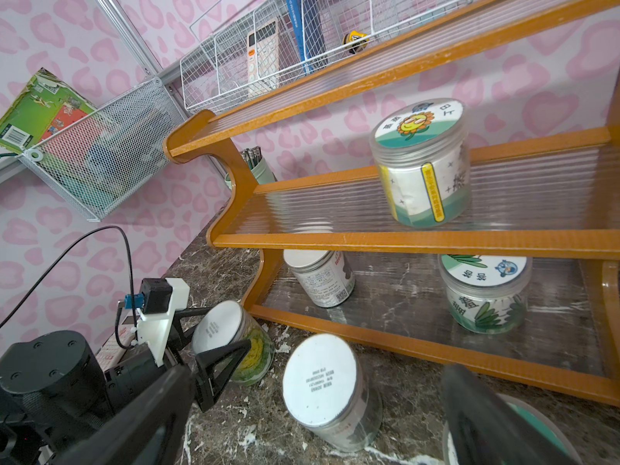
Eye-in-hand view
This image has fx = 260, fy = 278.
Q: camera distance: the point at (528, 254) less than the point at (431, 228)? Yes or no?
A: Yes
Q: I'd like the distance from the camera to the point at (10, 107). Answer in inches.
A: 21.3 inches
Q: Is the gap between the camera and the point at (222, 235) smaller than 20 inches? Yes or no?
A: Yes
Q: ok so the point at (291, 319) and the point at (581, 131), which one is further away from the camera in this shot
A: The point at (291, 319)
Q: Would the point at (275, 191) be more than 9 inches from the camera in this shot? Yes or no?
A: Yes
